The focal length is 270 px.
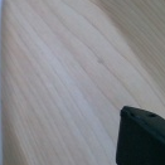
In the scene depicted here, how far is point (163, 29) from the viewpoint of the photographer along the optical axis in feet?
0.735

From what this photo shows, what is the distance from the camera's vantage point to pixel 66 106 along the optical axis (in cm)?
17.5

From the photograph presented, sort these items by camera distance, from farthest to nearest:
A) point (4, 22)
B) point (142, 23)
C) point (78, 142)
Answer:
1. point (142, 23)
2. point (4, 22)
3. point (78, 142)

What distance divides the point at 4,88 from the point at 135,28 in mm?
107

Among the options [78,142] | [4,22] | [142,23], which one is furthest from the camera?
[142,23]

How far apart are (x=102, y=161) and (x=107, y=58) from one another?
72 mm

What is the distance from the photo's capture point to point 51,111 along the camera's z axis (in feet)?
0.558

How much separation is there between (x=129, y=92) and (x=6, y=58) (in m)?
0.083

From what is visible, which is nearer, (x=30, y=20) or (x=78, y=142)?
(x=78, y=142)

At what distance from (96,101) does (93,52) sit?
3.7cm

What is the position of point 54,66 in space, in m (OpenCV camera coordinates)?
(-0.019, -0.011, 0.186)

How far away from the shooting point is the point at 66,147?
0.532 feet

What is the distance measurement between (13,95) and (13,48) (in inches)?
1.38

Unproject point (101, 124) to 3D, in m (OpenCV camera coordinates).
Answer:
(0.011, 0.026, 0.176)

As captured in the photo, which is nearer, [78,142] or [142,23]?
[78,142]

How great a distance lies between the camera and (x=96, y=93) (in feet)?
0.606

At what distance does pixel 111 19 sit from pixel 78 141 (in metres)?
0.098

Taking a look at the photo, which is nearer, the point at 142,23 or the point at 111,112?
the point at 111,112

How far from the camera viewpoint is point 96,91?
18.5 centimetres

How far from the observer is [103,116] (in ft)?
0.586

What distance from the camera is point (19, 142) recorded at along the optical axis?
156 millimetres

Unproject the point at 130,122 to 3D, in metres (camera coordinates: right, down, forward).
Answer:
(0.015, 0.013, 0.094)

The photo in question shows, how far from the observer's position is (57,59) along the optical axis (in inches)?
7.43
